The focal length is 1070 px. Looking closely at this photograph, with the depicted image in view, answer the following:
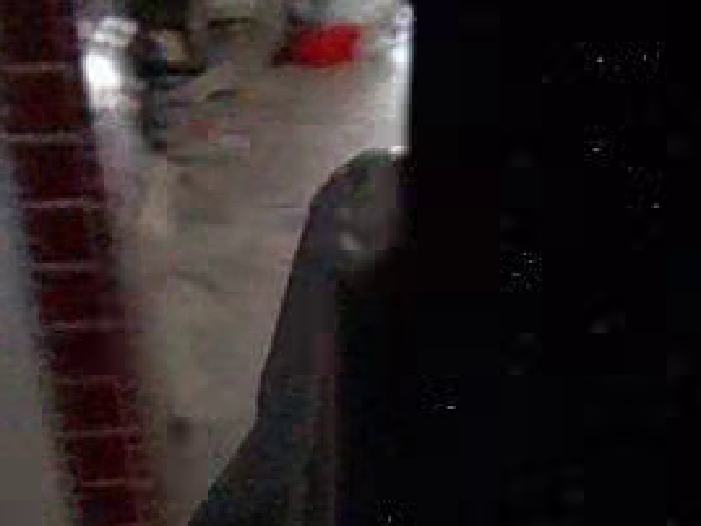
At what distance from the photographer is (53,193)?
2.461 feet

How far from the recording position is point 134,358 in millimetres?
823

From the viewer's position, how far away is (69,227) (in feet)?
2.50

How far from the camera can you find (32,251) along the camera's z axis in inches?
30.32

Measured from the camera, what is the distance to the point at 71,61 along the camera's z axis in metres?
0.71

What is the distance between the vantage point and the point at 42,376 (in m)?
0.82

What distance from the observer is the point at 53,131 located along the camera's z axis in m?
0.73

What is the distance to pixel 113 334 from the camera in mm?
803
